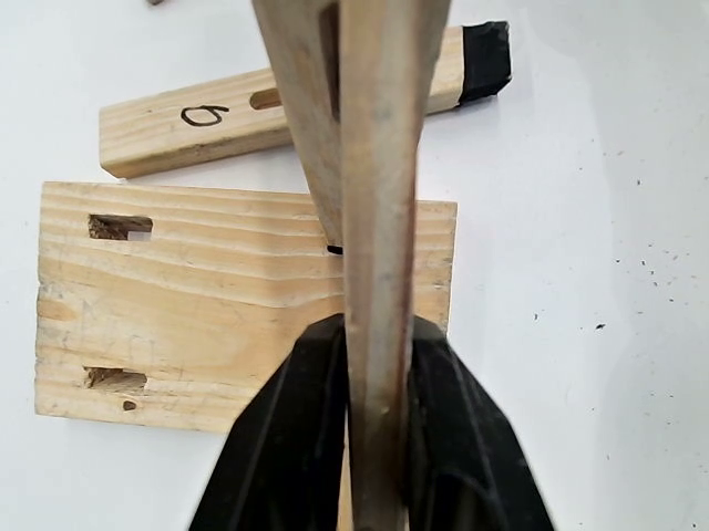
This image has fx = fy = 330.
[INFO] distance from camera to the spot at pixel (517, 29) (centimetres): 19
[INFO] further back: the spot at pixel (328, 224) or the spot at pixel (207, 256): spot at pixel (207, 256)
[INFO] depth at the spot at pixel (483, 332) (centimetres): 19
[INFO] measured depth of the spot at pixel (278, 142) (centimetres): 17
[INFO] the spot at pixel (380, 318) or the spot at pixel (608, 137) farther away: spot at pixel (608, 137)
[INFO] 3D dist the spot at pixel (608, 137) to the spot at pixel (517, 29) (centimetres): 8
